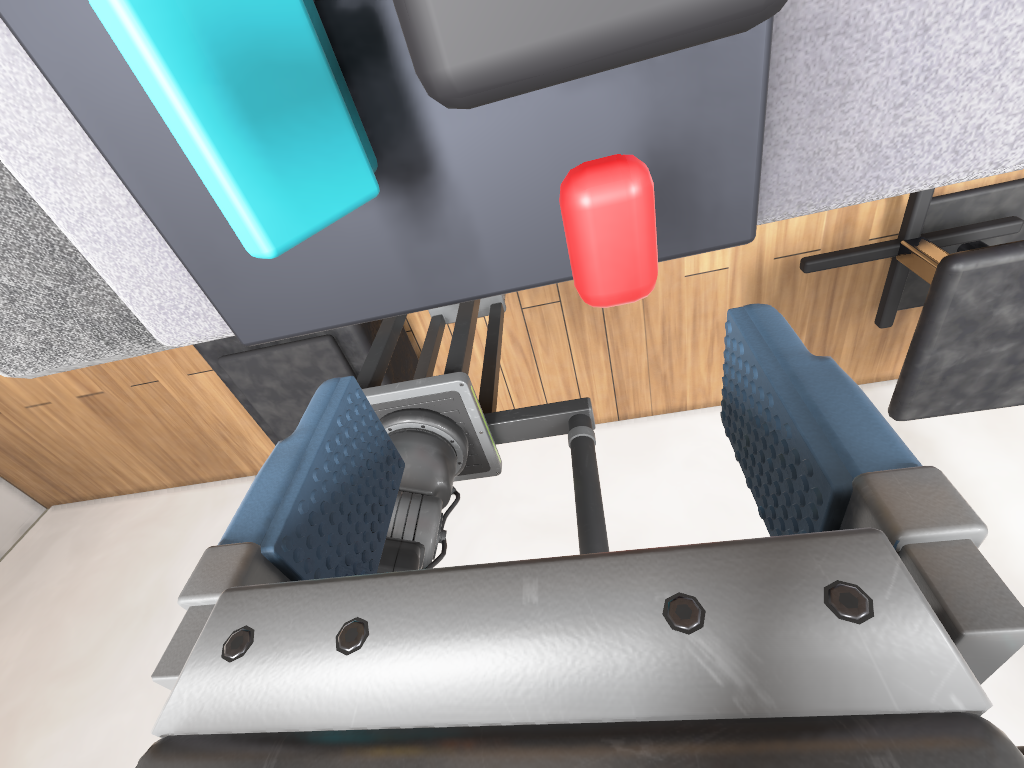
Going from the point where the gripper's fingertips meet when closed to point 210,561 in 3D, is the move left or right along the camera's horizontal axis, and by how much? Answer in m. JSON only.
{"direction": "left", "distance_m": 0.063}

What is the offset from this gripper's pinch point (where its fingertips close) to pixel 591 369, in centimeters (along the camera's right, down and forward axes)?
(28.0, -5.6, 159.4)

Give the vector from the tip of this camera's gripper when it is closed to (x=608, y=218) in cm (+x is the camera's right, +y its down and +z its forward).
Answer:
(5.2, -10.7, 16.5)

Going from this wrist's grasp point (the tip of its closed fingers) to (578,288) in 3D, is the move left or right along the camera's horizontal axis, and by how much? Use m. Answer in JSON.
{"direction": "right", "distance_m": 0.039}

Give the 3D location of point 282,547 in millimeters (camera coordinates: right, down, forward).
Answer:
(-44, 31, 91)

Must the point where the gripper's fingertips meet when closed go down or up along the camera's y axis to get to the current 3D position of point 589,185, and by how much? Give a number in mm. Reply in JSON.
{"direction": "up", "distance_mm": 125}

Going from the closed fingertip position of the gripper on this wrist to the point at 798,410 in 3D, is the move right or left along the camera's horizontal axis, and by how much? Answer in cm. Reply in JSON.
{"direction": "right", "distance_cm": 4.2}

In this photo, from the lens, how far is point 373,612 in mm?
66

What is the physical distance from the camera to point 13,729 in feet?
4.946

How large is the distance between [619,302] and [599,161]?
0.093 m

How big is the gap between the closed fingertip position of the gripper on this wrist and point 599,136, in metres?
0.412

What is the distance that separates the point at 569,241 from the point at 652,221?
54mm

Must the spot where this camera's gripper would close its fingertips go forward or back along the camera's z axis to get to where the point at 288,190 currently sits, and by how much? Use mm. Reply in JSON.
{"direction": "forward", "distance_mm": 202}

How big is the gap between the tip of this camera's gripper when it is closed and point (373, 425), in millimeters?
48

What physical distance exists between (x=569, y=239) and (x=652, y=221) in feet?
0.176

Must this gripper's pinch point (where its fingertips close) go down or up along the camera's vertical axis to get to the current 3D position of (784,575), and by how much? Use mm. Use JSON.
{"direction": "down", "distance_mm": 19}

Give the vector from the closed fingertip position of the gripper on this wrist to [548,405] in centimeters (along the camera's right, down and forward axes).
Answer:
(4.3, 2.7, 54.1)

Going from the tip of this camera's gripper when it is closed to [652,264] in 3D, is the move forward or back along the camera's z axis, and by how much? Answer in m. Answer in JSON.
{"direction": "forward", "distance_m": 0.191}

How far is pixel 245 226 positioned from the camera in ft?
1.051

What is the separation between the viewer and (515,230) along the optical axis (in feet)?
1.700
